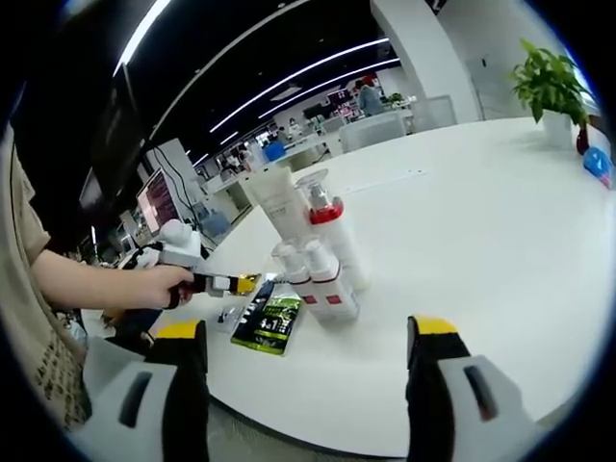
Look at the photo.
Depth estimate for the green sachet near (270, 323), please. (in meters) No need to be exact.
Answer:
approximately 0.28 metres
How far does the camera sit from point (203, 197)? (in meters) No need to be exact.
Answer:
approximately 3.38 metres
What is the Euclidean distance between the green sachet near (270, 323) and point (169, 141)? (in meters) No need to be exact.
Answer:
approximately 4.85 metres
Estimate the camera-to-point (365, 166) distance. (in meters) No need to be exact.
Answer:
approximately 0.71 metres
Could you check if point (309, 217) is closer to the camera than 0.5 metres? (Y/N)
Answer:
Y
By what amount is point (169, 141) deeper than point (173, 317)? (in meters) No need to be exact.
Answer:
approximately 3.03 metres
